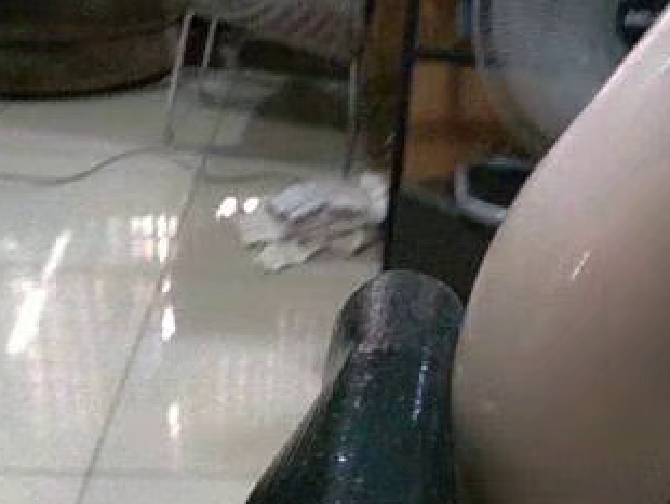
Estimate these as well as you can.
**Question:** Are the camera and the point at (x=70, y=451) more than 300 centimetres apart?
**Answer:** no

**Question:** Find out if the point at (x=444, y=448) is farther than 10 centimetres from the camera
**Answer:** no

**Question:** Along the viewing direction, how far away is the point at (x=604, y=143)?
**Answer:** The point at (x=604, y=143) appears at a camera distance of 5.9 centimetres.

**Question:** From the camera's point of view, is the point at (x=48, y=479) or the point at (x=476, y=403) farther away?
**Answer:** Depth comparison of the point at (x=476, y=403) and the point at (x=48, y=479): the farther is the point at (x=48, y=479).

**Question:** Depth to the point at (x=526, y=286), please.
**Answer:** The distance from the camera to the point at (x=526, y=286) comes out to 6.2 centimetres.

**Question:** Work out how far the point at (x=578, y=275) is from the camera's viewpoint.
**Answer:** Looking through the camera, the point at (x=578, y=275) is about 5.8 centimetres away.

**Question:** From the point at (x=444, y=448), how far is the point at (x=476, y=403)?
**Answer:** The distance from the point at (x=444, y=448) to the point at (x=476, y=403) is 0.6 centimetres.

